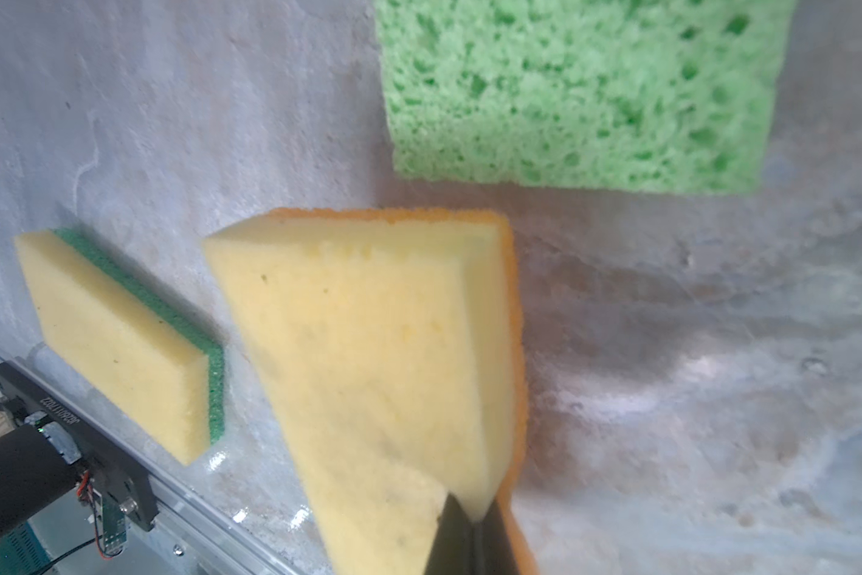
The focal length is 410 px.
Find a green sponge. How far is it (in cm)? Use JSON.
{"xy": [585, 41], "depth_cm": 6.6}
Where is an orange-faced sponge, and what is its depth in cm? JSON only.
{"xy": [382, 395], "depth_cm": 8.6}
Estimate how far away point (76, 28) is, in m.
0.153
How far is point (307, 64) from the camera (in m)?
0.115
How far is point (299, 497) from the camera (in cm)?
21.3
